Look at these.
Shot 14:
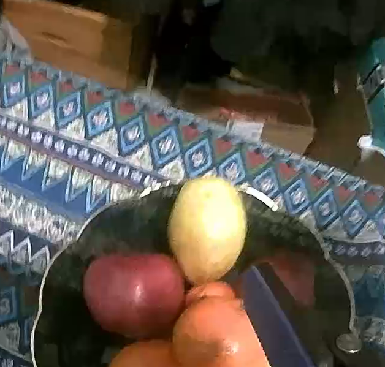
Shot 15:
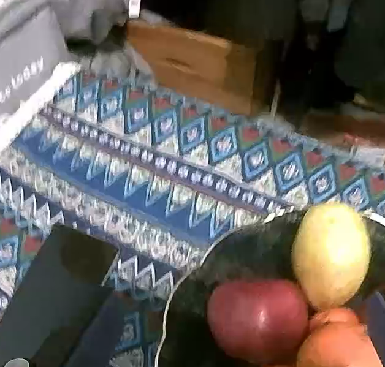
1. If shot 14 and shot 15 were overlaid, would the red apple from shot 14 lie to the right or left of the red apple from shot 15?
left
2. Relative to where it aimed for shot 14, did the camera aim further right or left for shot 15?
left
